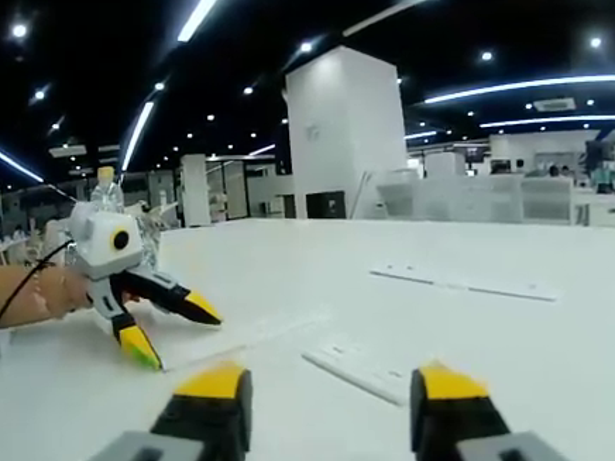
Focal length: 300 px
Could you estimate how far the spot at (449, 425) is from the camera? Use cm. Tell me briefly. The spot at (449, 425) sits 6.4 centimetres from the camera.
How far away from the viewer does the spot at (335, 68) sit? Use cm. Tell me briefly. The depth of the spot at (335, 68) is 279.8 centimetres.
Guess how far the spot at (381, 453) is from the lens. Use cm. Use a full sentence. Relative to the camera, the spot at (381, 453) sits at a depth of 12.5 centimetres.
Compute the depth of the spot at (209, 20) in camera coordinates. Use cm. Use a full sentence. Relative to the camera, the spot at (209, 20) sits at a depth of 233.7 centimetres.
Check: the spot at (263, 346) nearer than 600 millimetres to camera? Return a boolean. True
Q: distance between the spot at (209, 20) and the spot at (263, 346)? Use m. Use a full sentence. The spot at (209, 20) and the spot at (263, 346) are 3.199 metres apart.
